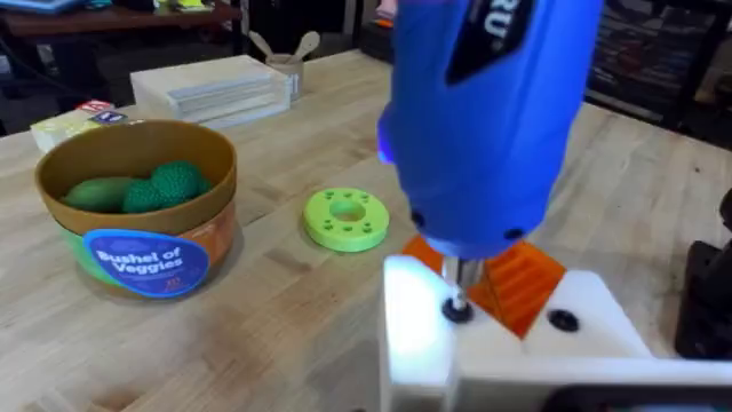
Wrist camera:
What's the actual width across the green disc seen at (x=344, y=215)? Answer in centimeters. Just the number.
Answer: 8.6
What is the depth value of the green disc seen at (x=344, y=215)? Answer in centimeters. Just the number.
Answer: 44.7
